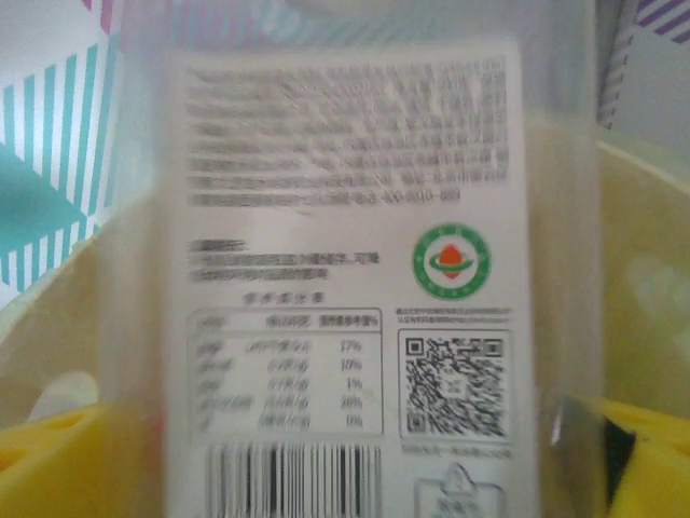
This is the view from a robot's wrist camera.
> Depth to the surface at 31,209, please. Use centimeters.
It's roughly 27.2 cm from the lens.
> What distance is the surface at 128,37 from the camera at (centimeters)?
About 21.7 cm from the camera.
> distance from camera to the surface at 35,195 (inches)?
The depth is 10.5 in.
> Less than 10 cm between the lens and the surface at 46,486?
yes
